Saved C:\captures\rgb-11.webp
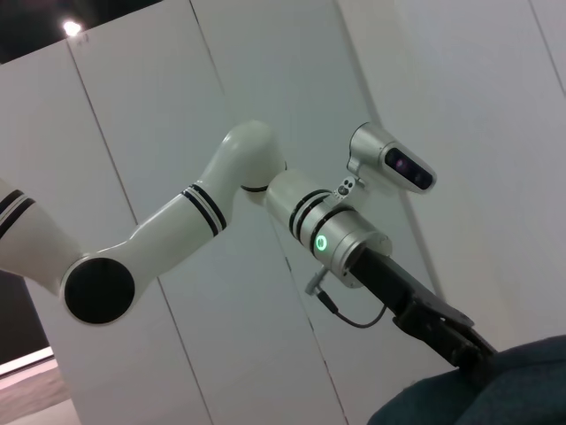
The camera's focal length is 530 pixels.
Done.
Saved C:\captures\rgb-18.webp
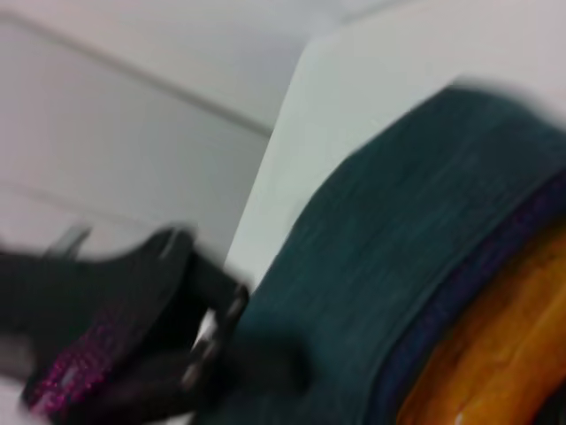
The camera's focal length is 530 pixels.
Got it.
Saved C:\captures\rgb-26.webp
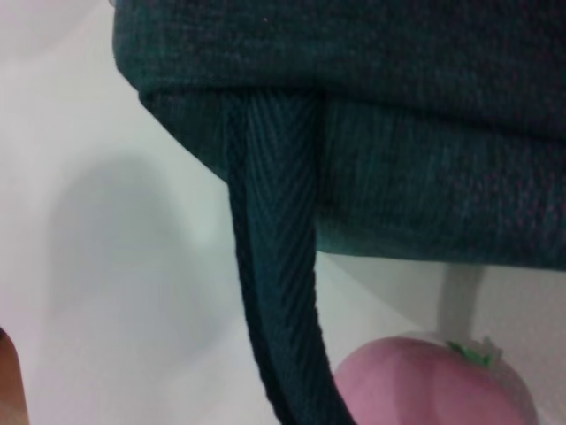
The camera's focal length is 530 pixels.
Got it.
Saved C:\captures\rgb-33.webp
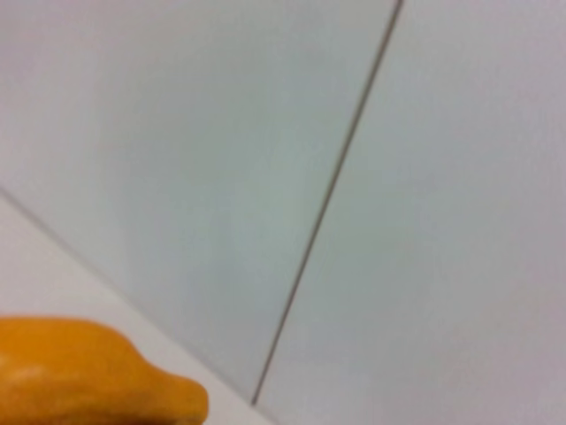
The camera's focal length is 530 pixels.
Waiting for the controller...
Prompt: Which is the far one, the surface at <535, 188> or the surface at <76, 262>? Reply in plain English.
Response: That would be the surface at <76, 262>.

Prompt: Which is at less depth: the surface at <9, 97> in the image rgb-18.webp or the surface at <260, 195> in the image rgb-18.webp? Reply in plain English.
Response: Pretty sure it's the surface at <260, 195> in the image rgb-18.webp.

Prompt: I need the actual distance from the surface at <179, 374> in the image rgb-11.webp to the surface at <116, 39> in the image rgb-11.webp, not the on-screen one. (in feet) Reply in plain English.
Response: It's about 3.1 ft.

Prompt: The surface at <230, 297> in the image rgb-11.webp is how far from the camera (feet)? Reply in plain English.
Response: Looks like 4.8 ft.

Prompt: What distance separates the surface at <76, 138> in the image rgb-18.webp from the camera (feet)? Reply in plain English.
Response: Roughly 3.5 ft.

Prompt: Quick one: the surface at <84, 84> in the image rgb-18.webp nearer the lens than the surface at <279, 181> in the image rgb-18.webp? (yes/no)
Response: No.

